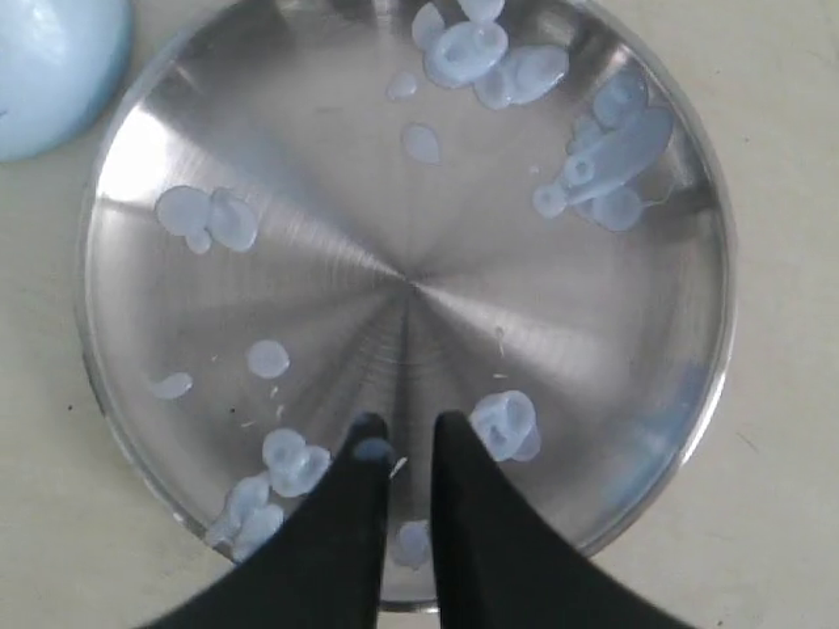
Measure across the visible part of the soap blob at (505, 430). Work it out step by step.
Physical size ≈ 2.2 cm
Edge pixels: (498, 393), (511, 458)
Size in pixels = √((511 − 498)² + (458 − 393)²) = 66 px
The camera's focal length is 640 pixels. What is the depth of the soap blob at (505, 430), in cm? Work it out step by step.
Distance = focal length × physical size ÷ size in pixels = 640 × 2.2 ÷ 66 = 21.3 cm
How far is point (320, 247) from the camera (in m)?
0.210
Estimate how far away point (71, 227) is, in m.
0.210
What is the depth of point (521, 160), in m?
0.210
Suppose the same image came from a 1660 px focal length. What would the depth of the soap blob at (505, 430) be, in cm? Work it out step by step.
Distance = focal length × physical size ÷ size in pixels = 1660 × 2.2 ÷ 66 = 55.3 cm
